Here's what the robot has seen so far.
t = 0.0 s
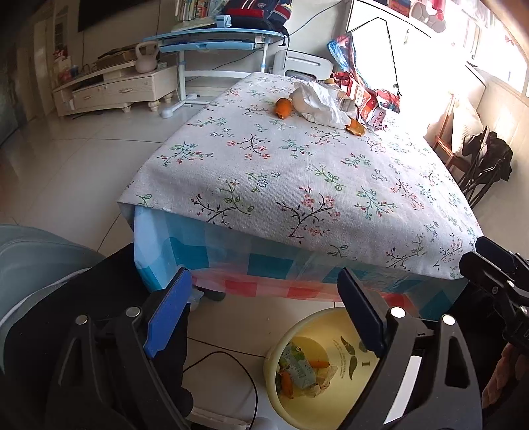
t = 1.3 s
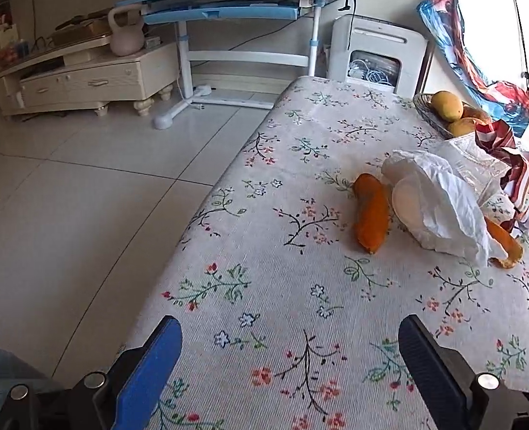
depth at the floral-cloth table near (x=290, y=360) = 14.2 cm
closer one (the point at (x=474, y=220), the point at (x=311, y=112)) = the point at (x=474, y=220)
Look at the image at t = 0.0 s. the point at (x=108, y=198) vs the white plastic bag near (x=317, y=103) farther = the point at (x=108, y=198)
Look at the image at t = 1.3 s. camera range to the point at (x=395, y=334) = 15.1 cm
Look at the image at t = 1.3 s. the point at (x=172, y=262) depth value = 18.6 cm
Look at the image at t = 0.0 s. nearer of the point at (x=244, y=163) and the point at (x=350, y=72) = the point at (x=244, y=163)
